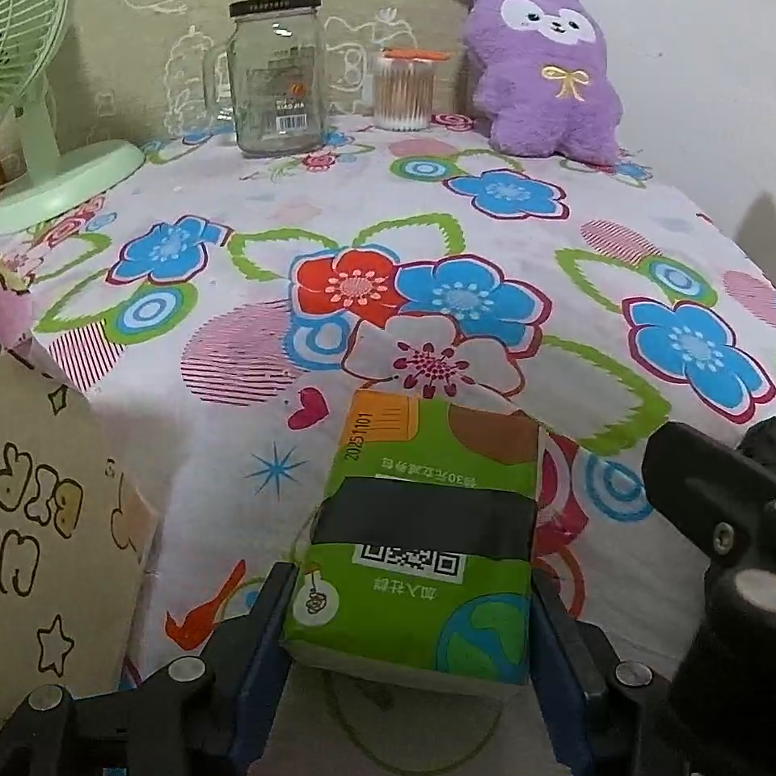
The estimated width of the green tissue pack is 4.9 centimetres.
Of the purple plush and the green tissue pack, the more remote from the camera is the purple plush.
